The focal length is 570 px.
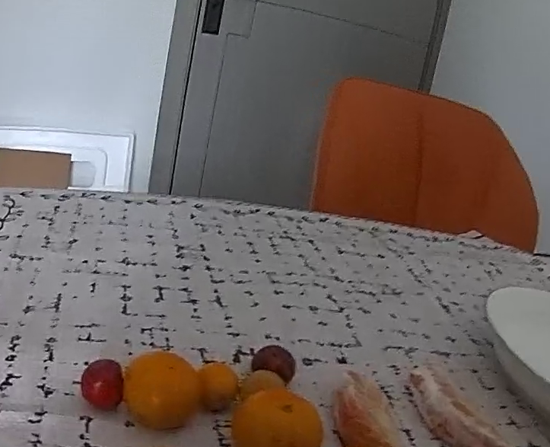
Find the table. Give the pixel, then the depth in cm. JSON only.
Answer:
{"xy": [152, 280], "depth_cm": 40.5}

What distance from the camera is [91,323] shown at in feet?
1.081

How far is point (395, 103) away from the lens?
0.955 meters

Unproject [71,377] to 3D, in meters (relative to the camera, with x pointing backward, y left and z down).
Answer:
(-0.277, 0.108, 0.079)

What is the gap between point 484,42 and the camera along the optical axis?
5.413ft

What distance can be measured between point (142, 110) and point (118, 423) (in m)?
1.593

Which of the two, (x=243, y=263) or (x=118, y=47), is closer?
(x=243, y=263)

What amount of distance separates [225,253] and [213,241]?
2.5 cm

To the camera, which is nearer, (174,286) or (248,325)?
(248,325)

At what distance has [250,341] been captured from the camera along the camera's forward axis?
349mm

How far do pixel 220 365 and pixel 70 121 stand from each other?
158.2cm

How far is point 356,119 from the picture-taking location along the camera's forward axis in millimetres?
881

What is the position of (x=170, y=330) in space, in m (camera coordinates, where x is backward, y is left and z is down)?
(-0.340, 0.065, 0.065)

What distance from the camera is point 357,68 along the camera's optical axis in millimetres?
1864

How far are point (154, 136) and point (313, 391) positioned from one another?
1.562 m

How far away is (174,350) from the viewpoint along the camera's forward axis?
32.1 centimetres

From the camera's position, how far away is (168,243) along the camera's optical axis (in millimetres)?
480

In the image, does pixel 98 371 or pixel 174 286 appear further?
pixel 174 286
